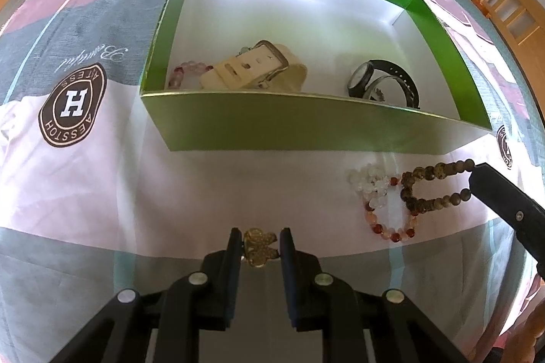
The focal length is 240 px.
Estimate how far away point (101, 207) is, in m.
0.137
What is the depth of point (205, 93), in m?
0.094
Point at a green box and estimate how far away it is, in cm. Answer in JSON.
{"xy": [248, 119], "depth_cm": 12.0}
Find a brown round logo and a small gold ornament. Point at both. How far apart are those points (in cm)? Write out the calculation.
Brown round logo: at (67, 115), depth ≈ 14.7 cm
Small gold ornament: at (256, 242), depth ≈ 12.8 cm
Offset across the image ≈ 18.5 cm
Depth offset = 14.7 - 12.8 = 1.9 cm
Straight-line distance = √(offset across the image² + depth offset²) = √(18.5² + 1.9²) = 18.6 cm
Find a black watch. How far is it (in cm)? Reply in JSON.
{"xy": [360, 88], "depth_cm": 17.1}
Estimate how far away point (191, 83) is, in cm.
15.7
